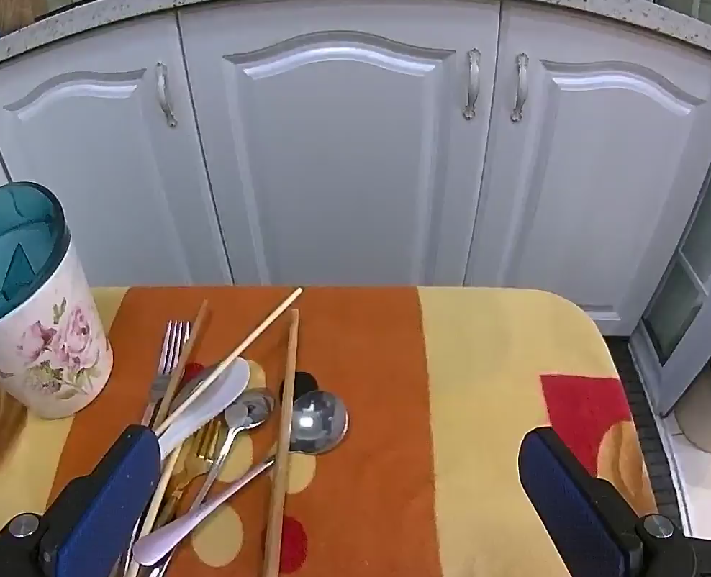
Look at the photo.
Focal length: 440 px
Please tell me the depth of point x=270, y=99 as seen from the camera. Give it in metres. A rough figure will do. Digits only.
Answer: 0.60
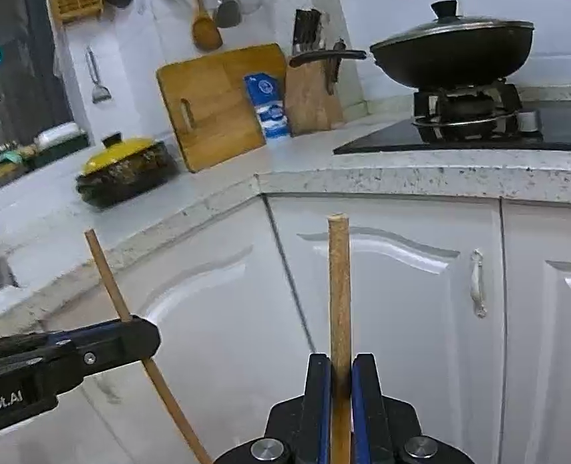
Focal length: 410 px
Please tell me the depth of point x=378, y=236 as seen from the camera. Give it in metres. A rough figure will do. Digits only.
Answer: 0.63
